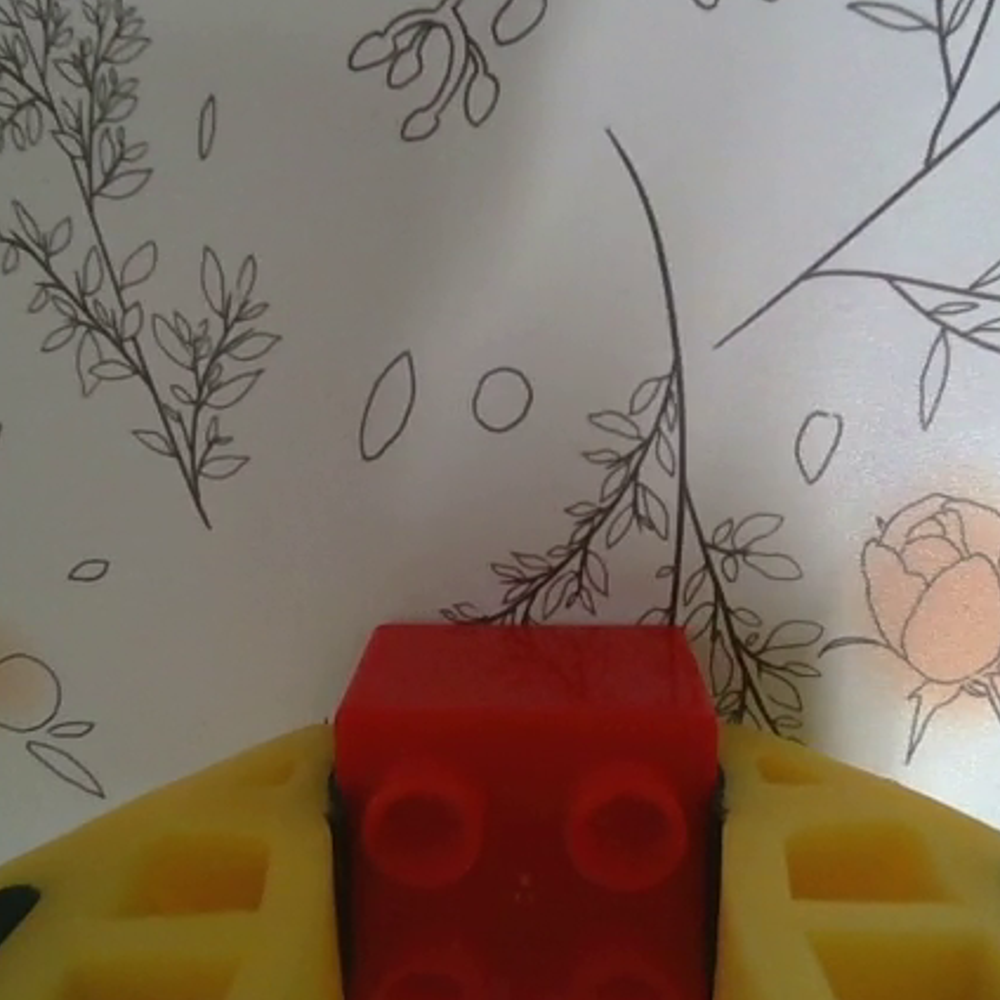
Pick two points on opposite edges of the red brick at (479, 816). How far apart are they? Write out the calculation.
Actual size ≈ 3.1 cm
Edges: (343, 816), (713, 816)
Size in pixels = 713 - 343 = 370 px
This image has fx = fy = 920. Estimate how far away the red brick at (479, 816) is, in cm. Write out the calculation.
Distance = focal length × actual size / size in pixels = 920 × 3.1 / 370 = 7.7 cm
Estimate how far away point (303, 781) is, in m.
0.080
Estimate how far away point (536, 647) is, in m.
0.088
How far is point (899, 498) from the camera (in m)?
0.088
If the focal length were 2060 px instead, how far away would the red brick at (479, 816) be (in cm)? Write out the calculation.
Distance = focal length × actual size / size in pixels = 2060 × 3.1 / 370 = 17.3 cm
